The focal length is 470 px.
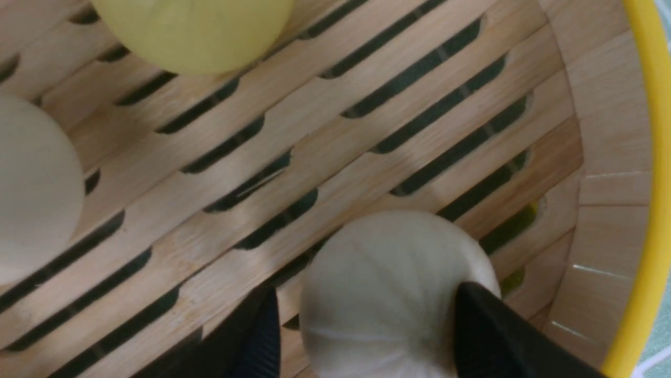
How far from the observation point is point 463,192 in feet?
0.494

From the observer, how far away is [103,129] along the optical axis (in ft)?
0.477

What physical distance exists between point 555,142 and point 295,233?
0.280ft

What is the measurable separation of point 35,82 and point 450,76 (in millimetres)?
128

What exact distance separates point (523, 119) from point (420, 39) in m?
0.041

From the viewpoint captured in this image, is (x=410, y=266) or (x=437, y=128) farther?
(x=437, y=128)

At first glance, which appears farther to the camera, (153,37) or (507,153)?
(507,153)

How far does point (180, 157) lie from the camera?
147mm

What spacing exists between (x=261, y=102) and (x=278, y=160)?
0.019 m

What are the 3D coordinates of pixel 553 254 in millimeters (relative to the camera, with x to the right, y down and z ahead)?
(63, 17, 145)

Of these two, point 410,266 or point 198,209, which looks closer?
point 410,266

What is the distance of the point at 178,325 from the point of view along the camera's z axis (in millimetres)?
146

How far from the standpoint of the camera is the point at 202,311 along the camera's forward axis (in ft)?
0.479

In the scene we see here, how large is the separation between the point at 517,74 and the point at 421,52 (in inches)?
1.20

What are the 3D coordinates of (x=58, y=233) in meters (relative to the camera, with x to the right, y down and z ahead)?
(-0.080, 0.010, 0.134)

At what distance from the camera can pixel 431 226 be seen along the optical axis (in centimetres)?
12.6

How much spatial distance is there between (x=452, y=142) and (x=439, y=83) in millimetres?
19

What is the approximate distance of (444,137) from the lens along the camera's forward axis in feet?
0.491

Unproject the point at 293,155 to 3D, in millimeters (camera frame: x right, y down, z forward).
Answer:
(-16, -13, 148)

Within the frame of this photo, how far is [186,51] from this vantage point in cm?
13.2

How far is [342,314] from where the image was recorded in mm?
115
